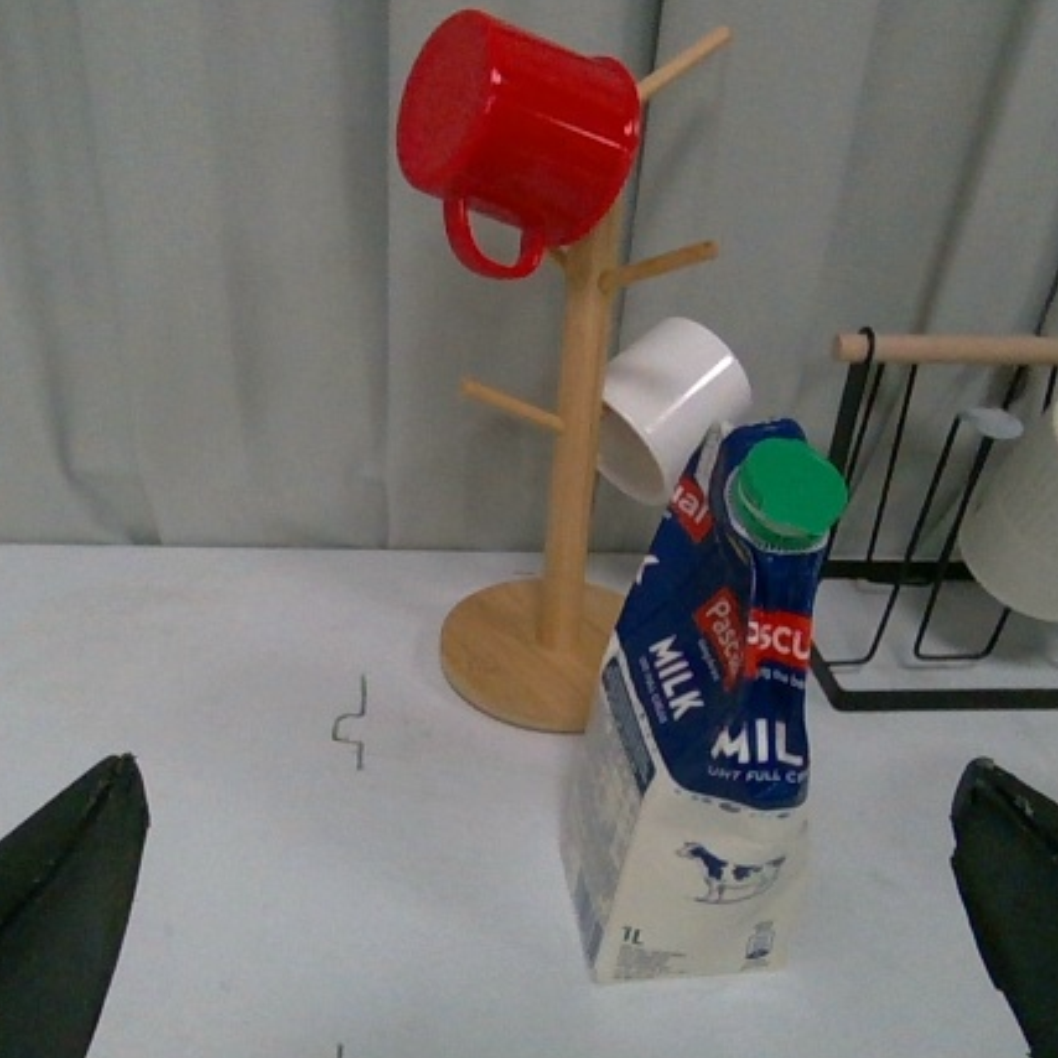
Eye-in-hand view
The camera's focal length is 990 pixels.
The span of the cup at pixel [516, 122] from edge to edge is 9.0 cm.
